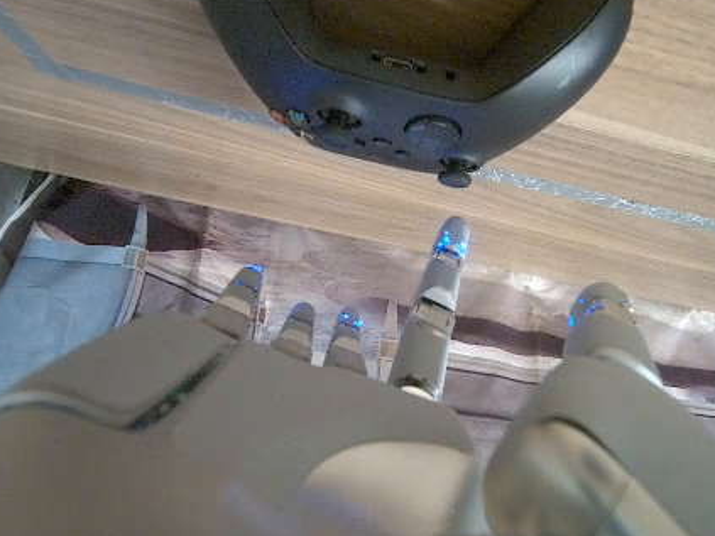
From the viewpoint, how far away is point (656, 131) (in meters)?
0.200

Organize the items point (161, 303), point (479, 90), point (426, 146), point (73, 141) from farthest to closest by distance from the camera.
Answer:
1. point (161, 303)
2. point (73, 141)
3. point (426, 146)
4. point (479, 90)

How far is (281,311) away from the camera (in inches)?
20.71

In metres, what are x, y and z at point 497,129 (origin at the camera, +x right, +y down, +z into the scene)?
(0.058, -0.052, 0.151)

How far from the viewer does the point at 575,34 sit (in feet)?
0.397

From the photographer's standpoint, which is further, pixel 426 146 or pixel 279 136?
pixel 279 136

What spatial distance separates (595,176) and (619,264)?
23.0 centimetres

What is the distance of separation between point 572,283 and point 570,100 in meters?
0.472

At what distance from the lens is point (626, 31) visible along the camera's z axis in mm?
124

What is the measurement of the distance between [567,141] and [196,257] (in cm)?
46.9

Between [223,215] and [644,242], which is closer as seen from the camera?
[644,242]

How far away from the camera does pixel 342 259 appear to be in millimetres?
531

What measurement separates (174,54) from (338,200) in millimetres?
201

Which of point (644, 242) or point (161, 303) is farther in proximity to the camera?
point (161, 303)

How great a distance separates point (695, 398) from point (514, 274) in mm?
349

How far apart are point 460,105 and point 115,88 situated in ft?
0.851

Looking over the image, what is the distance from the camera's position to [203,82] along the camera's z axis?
251mm

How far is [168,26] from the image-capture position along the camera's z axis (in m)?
0.209

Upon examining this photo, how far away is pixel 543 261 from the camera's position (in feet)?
1.553

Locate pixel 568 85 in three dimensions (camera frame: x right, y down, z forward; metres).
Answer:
(0.077, -0.061, 0.132)

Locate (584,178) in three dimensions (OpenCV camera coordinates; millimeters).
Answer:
(166, -60, 263)

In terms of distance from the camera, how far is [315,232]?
0.544 metres

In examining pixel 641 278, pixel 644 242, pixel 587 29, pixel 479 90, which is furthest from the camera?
pixel 641 278
